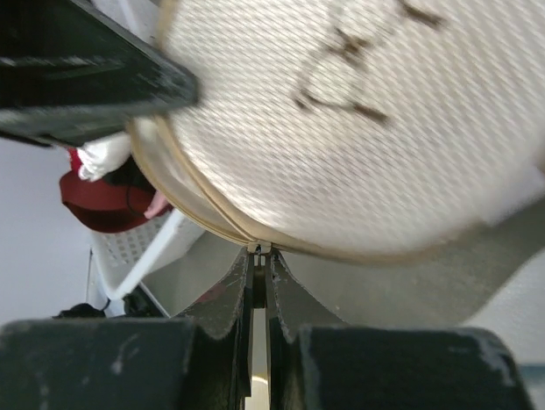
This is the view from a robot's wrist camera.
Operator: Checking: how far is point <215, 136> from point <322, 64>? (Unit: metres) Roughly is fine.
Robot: roughly 0.05 m
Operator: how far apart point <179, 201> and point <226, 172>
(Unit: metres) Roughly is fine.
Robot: roughly 0.03 m
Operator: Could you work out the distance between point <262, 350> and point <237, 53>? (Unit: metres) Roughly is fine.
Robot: roughly 0.11 m
